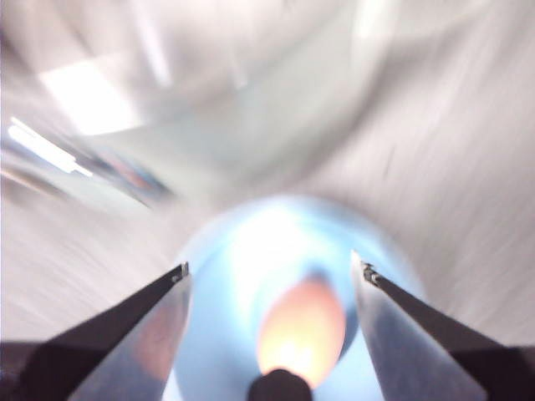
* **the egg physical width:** 3.9 centimetres
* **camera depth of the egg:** 17.7 centimetres
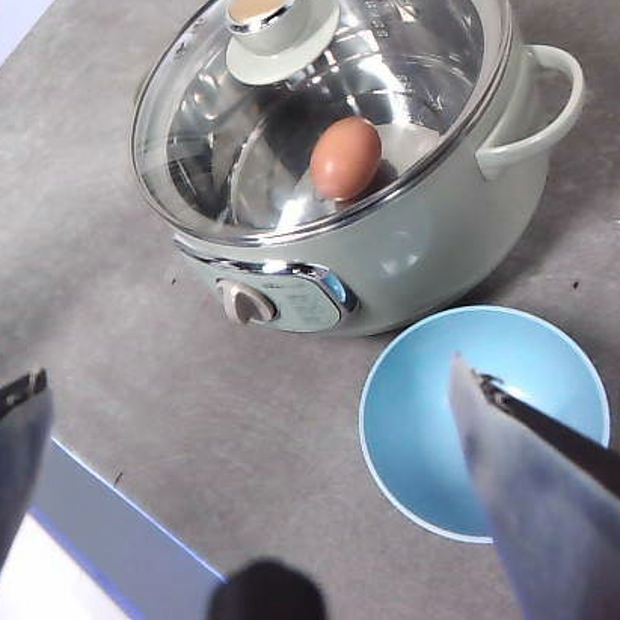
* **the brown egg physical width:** 4.3 centimetres
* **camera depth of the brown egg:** 41.7 centimetres
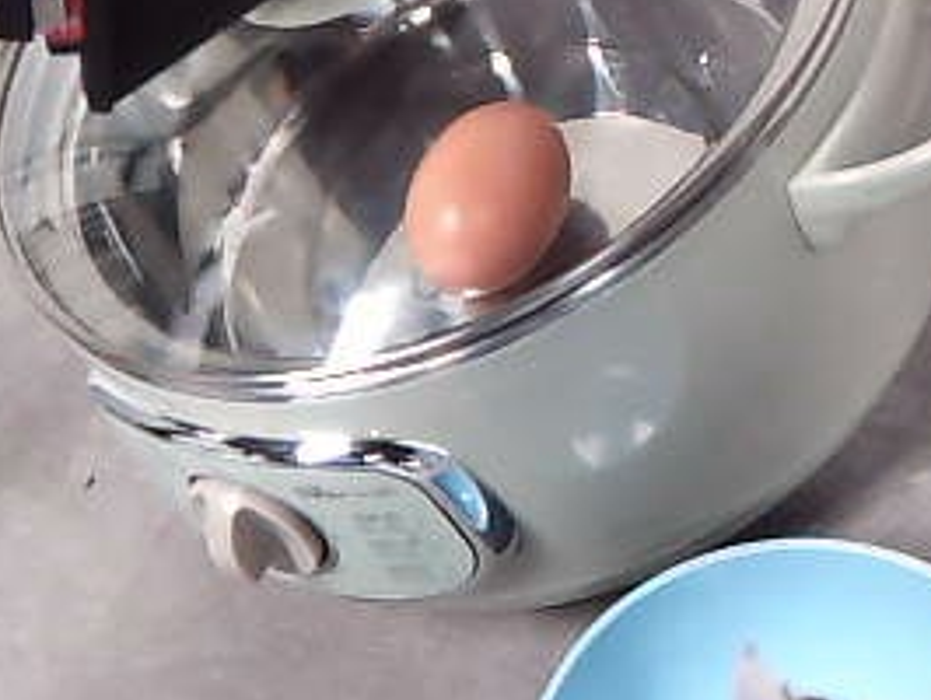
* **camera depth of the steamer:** 33.9 centimetres
